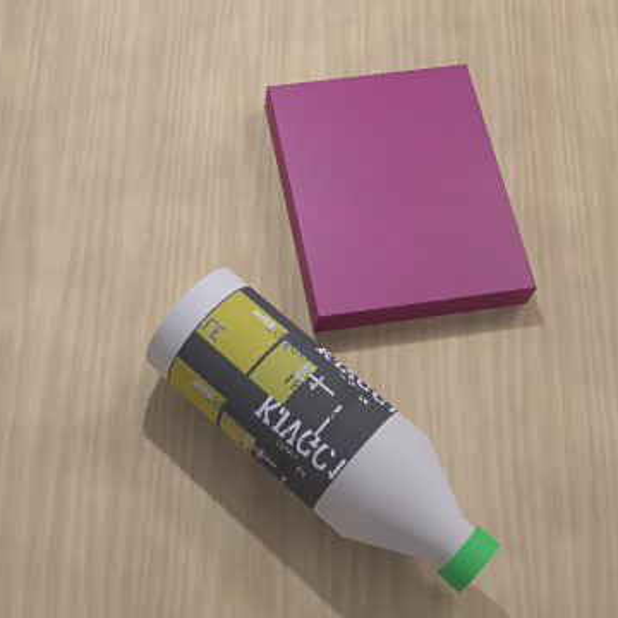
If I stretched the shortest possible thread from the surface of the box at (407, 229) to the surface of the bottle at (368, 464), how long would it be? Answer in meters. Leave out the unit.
0.02
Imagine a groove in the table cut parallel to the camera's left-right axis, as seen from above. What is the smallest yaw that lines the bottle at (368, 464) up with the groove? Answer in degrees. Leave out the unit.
41
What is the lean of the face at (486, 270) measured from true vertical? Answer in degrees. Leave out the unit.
90
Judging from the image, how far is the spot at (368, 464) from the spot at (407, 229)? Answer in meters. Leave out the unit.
0.15
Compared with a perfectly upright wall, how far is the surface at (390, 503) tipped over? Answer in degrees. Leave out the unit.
52
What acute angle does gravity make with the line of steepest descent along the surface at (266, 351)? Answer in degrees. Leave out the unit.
86
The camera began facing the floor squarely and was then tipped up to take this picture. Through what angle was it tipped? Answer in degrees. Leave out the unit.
25
